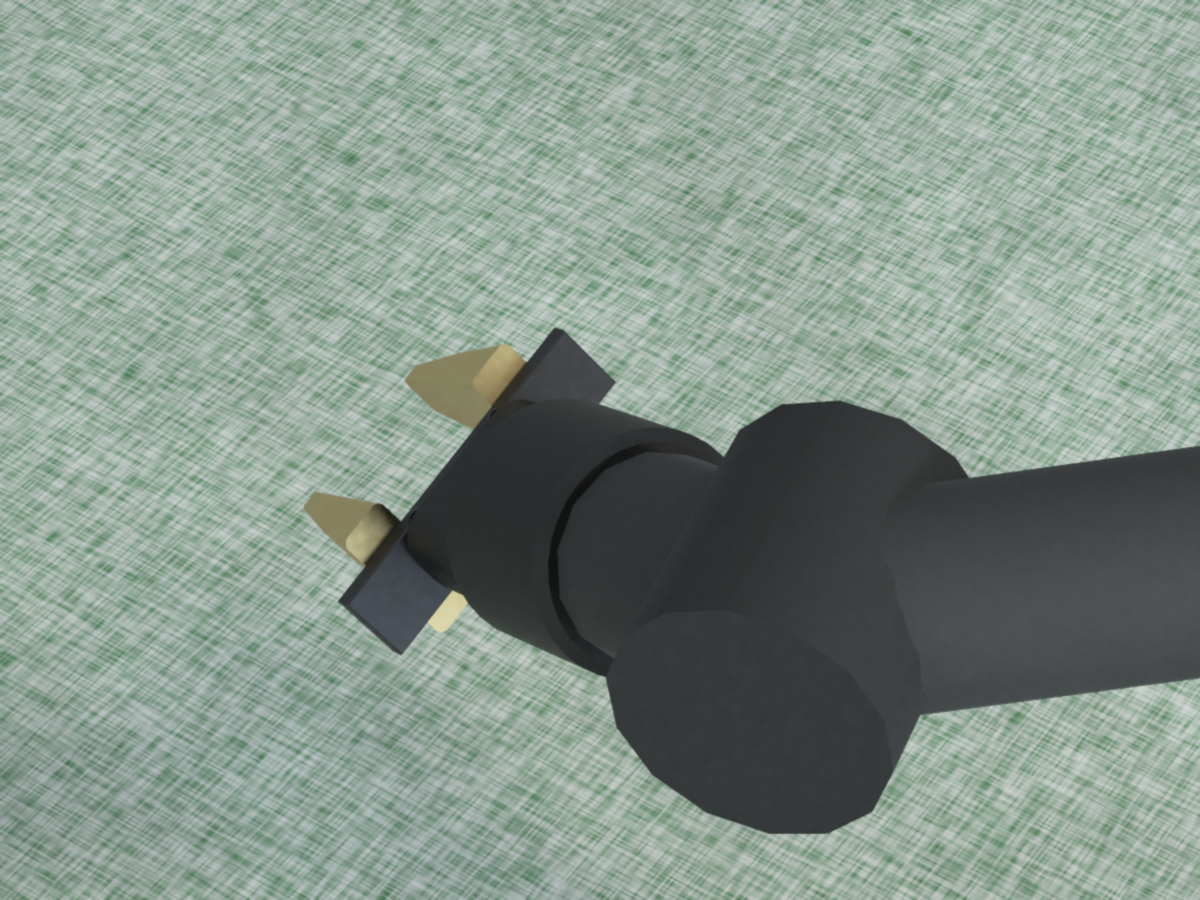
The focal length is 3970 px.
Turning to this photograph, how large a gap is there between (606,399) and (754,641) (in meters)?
0.78

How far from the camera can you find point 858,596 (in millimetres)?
874

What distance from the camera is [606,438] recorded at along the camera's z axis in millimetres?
962

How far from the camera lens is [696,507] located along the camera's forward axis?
0.91 meters

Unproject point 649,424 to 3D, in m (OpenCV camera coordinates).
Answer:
(0.012, -0.006, 0.972)

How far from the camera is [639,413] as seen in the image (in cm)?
164.0

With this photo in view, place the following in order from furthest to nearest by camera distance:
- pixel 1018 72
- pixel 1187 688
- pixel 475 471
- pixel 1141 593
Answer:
pixel 1018 72 > pixel 1187 688 > pixel 475 471 > pixel 1141 593

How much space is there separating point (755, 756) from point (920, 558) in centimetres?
5.8

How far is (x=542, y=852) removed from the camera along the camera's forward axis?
1.47 m

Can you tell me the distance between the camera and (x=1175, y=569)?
873 millimetres

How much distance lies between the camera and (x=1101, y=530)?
0.88 meters

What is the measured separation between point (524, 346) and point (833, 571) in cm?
80.0

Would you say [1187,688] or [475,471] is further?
[1187,688]

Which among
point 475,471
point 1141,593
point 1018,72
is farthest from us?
point 1018,72

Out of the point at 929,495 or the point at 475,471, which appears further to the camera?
the point at 475,471

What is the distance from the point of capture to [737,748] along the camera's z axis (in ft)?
2.92

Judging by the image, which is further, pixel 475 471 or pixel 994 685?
pixel 475 471

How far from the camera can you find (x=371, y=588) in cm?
103.2

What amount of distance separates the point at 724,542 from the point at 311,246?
2.773 ft

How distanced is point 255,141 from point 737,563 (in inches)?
36.09

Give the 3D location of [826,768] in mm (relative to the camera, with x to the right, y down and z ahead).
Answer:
(50, 71, 884)

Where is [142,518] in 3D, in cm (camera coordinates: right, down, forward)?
(-18.3, 2.7, 158.4)

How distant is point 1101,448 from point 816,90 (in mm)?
256
